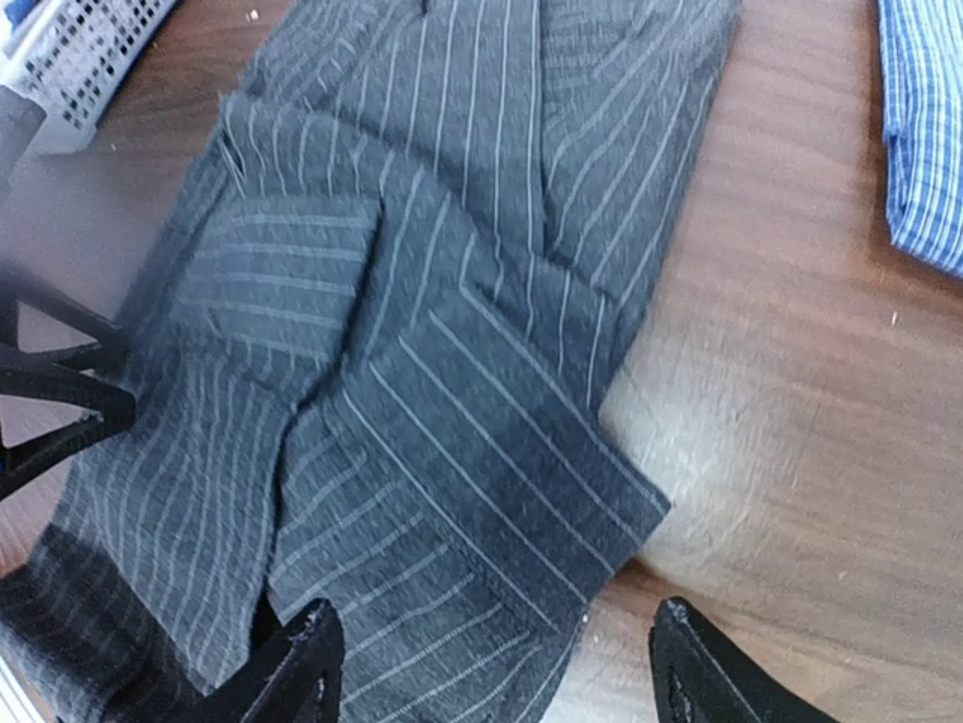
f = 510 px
The along-axis distance from the fingertips to the pinstripe cloth at [385, 308] works out to 3.6 in.
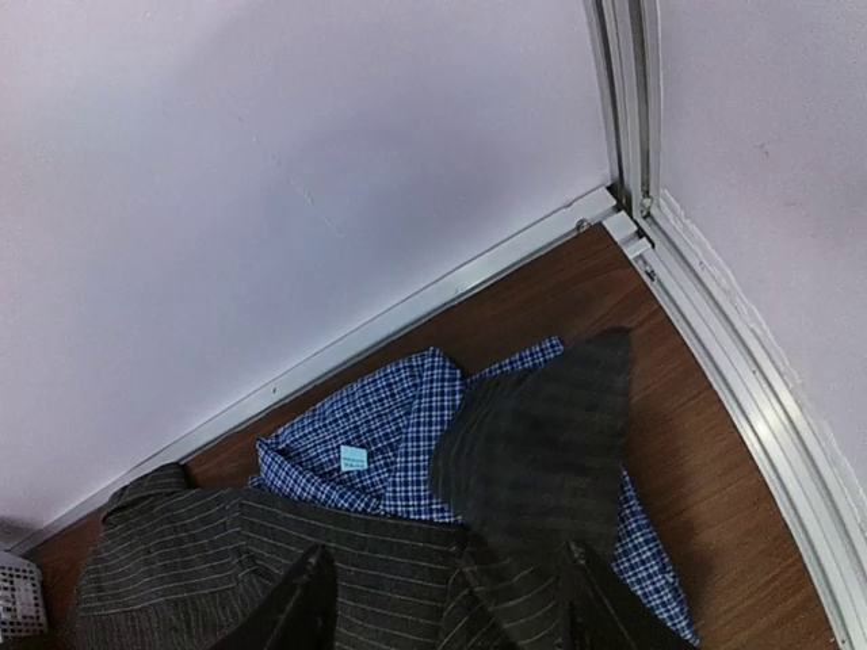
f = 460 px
The along-axis distance from the fingertips to the cloth at [396, 412] works out to 7.3 in.
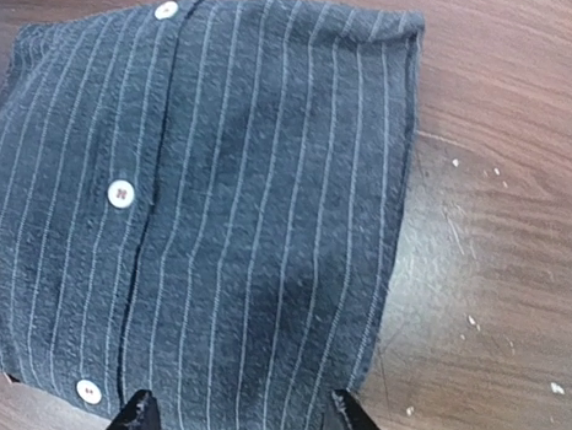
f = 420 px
The along-axis distance from the fingertips to the pinstripe cloth at [254, 119] works out to 4.1 in.
